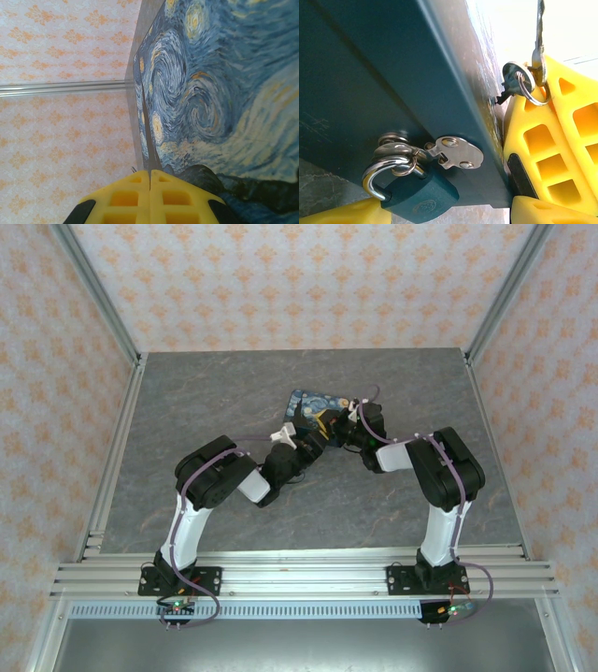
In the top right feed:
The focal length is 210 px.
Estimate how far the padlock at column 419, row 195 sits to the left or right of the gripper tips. Left 0.012 meters.
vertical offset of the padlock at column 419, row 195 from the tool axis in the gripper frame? Up 0.016 meters.
